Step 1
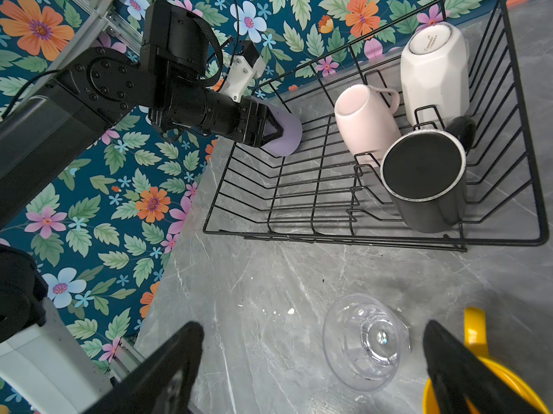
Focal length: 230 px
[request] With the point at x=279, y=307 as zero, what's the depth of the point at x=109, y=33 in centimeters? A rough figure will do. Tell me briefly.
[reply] Looks like 29 cm.
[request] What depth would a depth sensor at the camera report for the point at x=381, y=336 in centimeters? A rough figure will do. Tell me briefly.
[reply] Approximately 29 cm.
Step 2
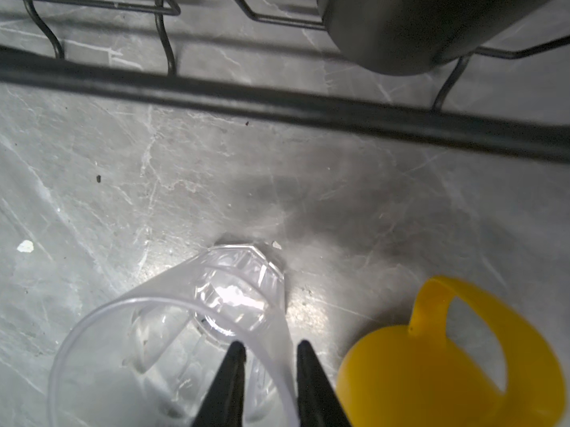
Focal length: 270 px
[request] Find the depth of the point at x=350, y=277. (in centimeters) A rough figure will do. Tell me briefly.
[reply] About 17 cm from the camera.
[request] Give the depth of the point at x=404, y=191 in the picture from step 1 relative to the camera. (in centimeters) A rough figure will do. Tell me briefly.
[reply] That's 22 cm.
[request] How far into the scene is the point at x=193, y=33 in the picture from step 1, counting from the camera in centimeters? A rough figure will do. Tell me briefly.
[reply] It's 30 cm away.
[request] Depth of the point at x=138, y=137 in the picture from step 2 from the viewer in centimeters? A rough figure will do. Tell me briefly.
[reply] The camera is 16 cm from the point at x=138, y=137 in the picture from step 2.
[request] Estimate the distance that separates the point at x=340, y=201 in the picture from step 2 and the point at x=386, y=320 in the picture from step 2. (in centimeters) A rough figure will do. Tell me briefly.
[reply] Roughly 7 cm in a straight line.
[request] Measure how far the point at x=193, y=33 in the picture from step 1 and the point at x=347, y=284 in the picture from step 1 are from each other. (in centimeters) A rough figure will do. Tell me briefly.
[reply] roughly 39 cm
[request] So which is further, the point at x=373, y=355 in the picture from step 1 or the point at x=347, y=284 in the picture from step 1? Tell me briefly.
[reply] Probably the point at x=347, y=284 in the picture from step 1.
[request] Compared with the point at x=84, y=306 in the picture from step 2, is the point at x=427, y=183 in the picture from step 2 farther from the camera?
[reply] no
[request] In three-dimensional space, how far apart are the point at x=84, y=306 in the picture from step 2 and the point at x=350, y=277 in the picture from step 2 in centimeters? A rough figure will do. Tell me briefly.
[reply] 18 cm
